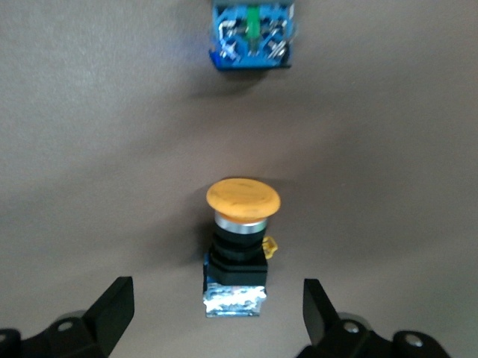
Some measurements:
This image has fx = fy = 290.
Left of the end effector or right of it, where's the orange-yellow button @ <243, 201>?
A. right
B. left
A.
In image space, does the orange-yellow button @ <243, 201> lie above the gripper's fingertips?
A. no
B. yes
B.
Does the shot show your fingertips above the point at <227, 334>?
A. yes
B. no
A.
